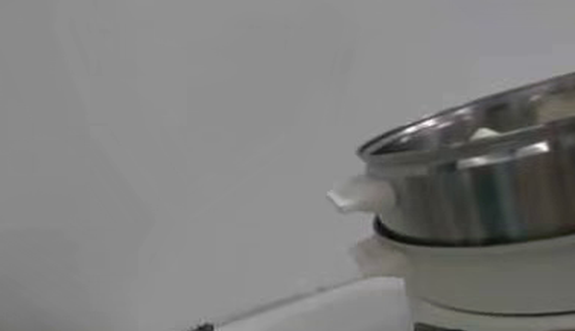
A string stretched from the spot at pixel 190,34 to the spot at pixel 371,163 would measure 401 millimeters.
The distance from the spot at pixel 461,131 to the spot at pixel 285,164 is 267 millimeters.
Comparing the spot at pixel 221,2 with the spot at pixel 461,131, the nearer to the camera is the spot at pixel 461,131.
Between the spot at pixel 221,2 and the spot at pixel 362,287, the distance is 448 millimeters.
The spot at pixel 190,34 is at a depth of 704 millimeters.
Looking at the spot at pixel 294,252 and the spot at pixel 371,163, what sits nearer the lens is the spot at pixel 371,163.
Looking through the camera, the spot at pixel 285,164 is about 733 millimeters away.
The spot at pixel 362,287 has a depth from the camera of 725 millimeters.
